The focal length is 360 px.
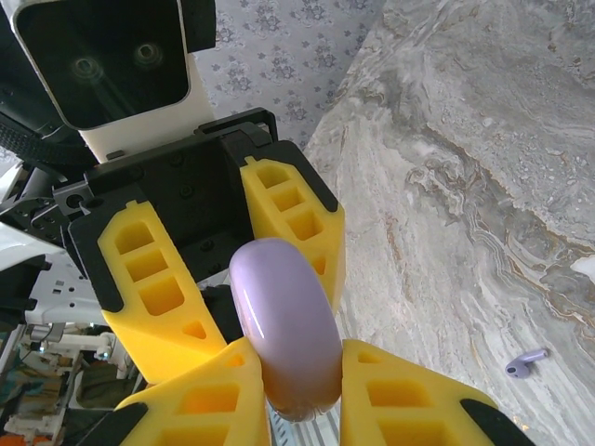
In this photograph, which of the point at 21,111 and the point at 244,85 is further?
the point at 244,85

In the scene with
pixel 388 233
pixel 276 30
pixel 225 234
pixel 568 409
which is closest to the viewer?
pixel 225 234

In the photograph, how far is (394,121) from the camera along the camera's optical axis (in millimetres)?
507

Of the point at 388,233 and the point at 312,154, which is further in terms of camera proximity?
the point at 312,154

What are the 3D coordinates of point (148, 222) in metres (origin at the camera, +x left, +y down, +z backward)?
(0.051, 0.000, -0.122)

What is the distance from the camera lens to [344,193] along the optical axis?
1.825 ft

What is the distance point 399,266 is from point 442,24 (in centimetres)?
33.2

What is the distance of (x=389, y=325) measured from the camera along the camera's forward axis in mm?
405

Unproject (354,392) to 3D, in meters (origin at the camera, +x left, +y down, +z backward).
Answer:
(-0.010, 0.031, -0.066)

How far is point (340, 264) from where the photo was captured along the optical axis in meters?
0.120

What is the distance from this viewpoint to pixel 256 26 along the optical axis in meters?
0.633

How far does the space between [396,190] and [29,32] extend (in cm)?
41.4

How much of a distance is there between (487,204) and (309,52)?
0.480 metres

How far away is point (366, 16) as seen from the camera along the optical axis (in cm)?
68.0

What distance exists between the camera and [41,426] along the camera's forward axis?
8.170 feet

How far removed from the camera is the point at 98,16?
0.340 ft

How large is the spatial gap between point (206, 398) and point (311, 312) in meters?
0.027

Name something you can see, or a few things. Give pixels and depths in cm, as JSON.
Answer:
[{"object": "case", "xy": [284, 321], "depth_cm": 7.8}]
